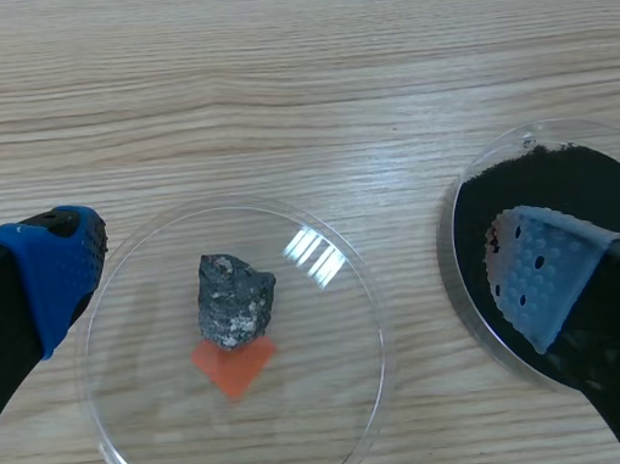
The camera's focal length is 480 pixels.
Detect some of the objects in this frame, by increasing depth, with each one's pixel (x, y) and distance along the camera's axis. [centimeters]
- dark gray rock: [235, 302], 14.1 cm
- orange square piece: [233, 373], 14.7 cm

